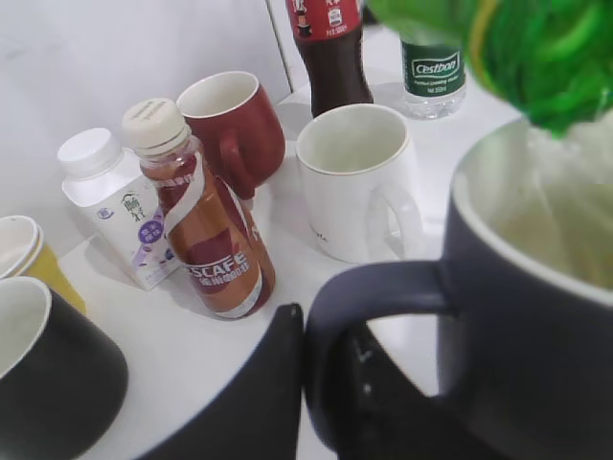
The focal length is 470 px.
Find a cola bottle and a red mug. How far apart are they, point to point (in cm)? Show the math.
Cola bottle: at (331, 47), depth ≈ 39.2 cm
Red mug: at (234, 126), depth ≈ 40.6 cm
Gap across the image ≈ 10.4 cm
Depth gap = 40.6 − 39.2 = 1.4 cm
Total distance = √(gap across the image² + depth gap²) = √(10.4² + 1.4²) = 10.5 cm
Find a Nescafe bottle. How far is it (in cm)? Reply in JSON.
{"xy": [207, 231], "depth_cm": 28.6}
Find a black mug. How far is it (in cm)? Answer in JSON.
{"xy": [47, 373], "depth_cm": 26.0}
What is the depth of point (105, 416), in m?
0.297
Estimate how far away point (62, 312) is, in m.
0.276
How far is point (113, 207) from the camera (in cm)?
33.2
